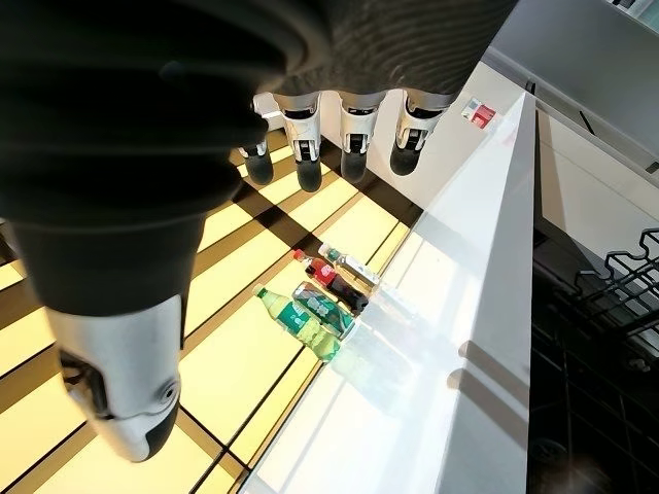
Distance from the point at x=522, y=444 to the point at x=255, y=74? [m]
0.179 m

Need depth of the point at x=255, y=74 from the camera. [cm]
6.6 cm

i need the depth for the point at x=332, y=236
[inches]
42.5 in

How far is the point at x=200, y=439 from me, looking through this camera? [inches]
23.9 in

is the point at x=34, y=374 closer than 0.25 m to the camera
no

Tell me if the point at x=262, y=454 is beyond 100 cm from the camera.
no

